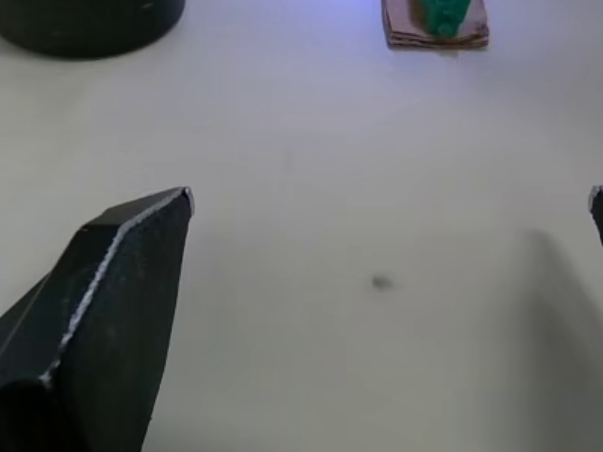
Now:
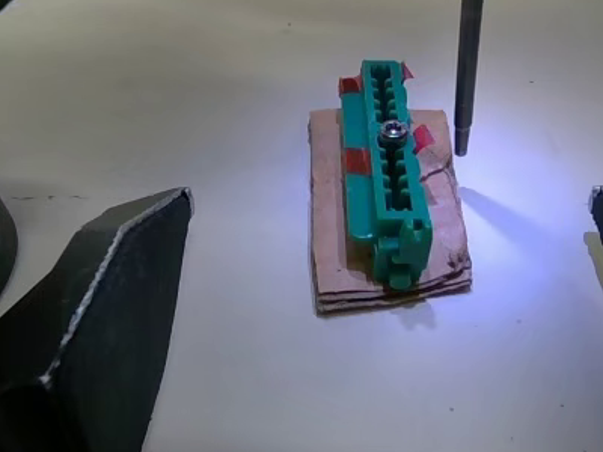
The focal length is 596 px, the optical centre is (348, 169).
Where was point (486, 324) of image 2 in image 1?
[496, 63]
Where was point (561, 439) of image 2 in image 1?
[538, 113]
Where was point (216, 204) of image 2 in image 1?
out of view
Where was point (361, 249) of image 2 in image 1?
[420, 11]
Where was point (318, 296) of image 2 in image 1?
[391, 33]
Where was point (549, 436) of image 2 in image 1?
[531, 112]
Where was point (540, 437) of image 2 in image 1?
[526, 111]
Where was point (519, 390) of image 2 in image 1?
[515, 92]
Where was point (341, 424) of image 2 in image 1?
[405, 92]
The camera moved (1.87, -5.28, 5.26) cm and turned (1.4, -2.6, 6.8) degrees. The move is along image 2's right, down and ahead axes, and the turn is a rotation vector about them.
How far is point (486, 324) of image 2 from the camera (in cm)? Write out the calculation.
In image 1: (496, 63)
Lens distortion: small
With the camera's turn undone = (496, 63) rotated by (-1.4, 2.6, -6.8) degrees = (511, 58)
Shift in y = 58 - 324 = -266 px
Pixels from centre = 58 - 169 = -111 px
Depth = (focal length * move down - pixels from centre * move ahead) / shift = (596 * (-5.28) - (-111) * 5.26) / (-266) = (-3146.88 - (-583.86)) / (-266) = -2563.02 / (-266) = 9.6 cm
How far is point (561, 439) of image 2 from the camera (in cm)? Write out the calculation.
In image 1: (538, 113)
Lens distortion: small
With the camera's turn undone = (538, 113) rotated by (-1.4, 2.6, -6.8) degrees = (560, 103)
Shift in y = 103 - 439 = -336 px
Pixels from centre = 103 - 169 = -66 px
Depth = (focal length * move down - pixels from centre * move ahead) / shift = (596 * (-5.28) - (-66) * 5.26) / (-336) = (-3146.88 - (-347.16)) / (-336) = -2799.72 / (-336) = 8.3 cm
